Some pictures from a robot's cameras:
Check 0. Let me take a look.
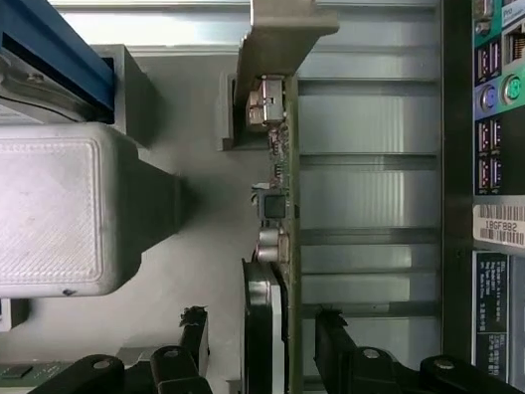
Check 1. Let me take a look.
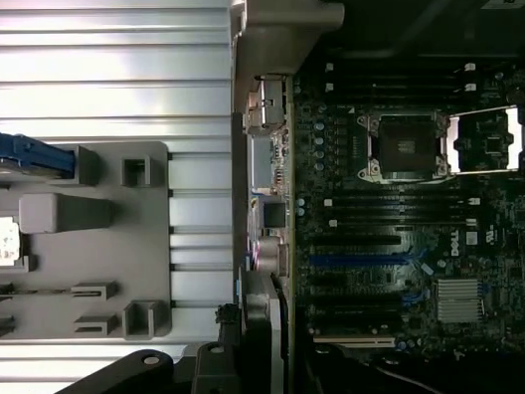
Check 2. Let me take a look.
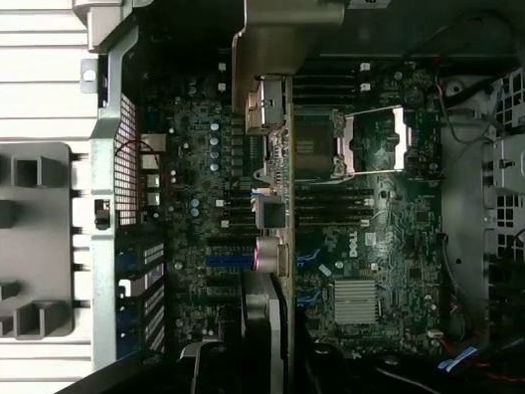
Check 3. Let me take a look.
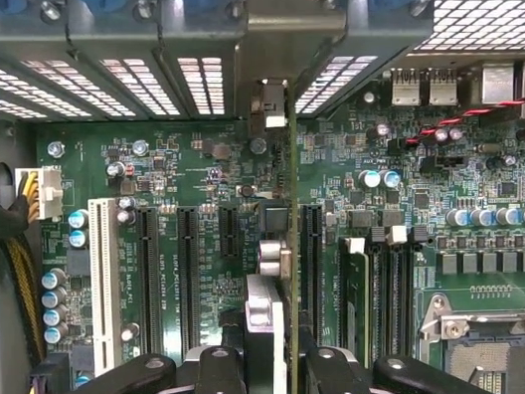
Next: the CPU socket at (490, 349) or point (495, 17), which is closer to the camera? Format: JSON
{"result": "point (495, 17)"}

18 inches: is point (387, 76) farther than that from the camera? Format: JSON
{"result": false}

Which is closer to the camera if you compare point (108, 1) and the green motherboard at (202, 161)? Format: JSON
{"result": "point (108, 1)"}

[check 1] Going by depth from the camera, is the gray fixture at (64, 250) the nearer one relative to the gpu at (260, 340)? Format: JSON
{"result": false}

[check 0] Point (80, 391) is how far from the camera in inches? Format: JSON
{"result_in": 3.3}

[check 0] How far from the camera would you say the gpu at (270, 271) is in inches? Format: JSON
{"result_in": 5.3}

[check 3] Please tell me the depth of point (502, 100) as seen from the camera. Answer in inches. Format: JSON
{"result_in": 7.0}

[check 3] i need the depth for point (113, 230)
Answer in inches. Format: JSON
{"result_in": 7.3}

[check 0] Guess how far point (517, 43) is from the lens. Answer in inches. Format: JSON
{"result_in": 6.7}

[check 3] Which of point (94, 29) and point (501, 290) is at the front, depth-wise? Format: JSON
{"result": "point (94, 29)"}

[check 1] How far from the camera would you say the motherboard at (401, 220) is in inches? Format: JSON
{"result_in": 16.1}

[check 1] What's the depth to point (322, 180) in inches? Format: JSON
{"result_in": 16.1}

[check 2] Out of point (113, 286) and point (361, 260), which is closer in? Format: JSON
{"result": "point (113, 286)"}

